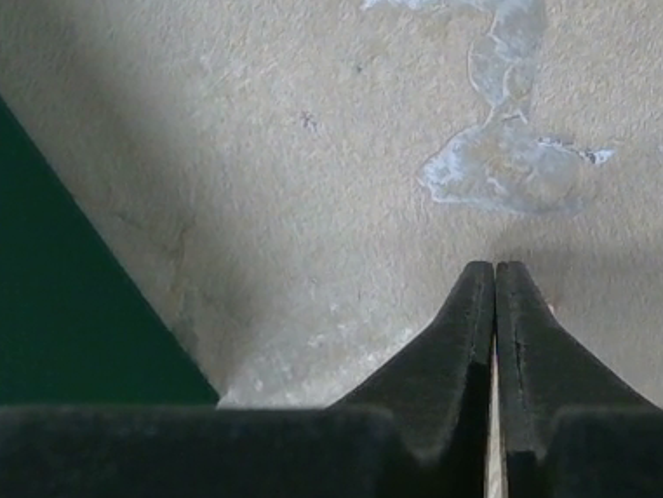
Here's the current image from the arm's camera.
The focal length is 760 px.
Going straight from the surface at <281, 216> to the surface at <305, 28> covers 1.5 in.
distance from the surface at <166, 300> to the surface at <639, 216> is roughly 4.1 in
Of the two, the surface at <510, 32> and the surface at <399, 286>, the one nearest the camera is the surface at <510, 32>.
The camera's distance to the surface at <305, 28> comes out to 5.8 in.
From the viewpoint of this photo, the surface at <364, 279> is 6.4 in away.
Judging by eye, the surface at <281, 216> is 6.4 in from the camera.
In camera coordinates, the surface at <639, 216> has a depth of 5.6 in.
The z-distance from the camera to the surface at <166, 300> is 7.0 in.
